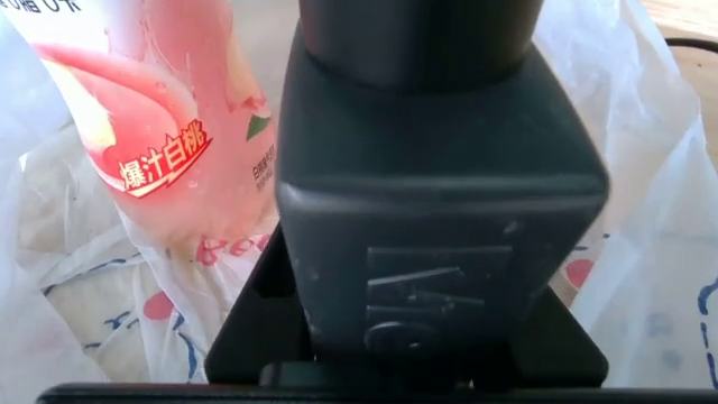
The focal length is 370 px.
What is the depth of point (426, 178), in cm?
4.4
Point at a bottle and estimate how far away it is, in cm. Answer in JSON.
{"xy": [143, 57], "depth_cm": 9.2}
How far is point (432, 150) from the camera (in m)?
0.046
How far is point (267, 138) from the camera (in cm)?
13.8
